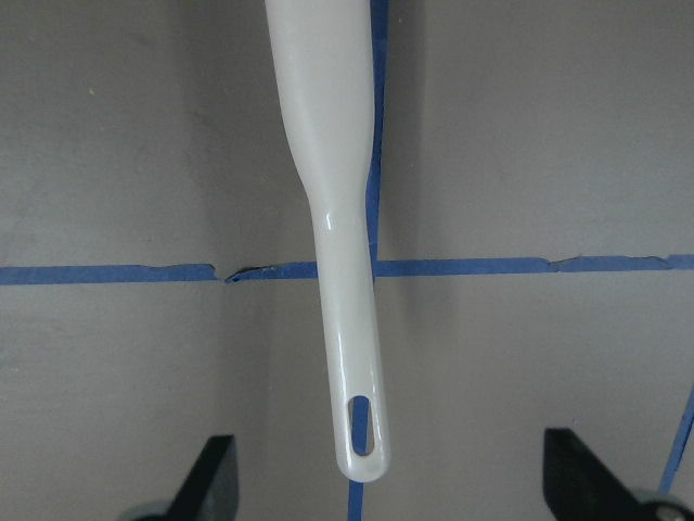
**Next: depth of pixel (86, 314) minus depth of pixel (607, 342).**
-0.050 metres

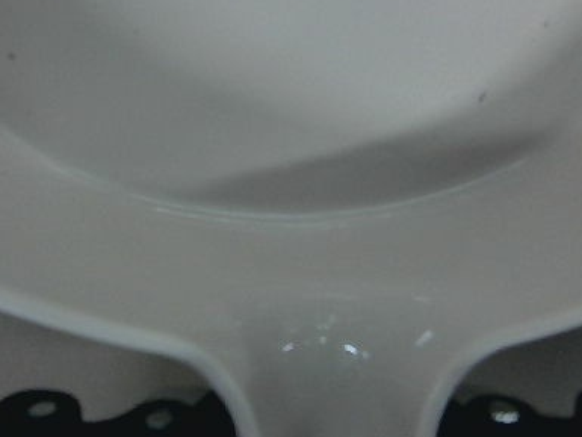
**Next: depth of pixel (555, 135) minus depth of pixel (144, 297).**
0.037 metres

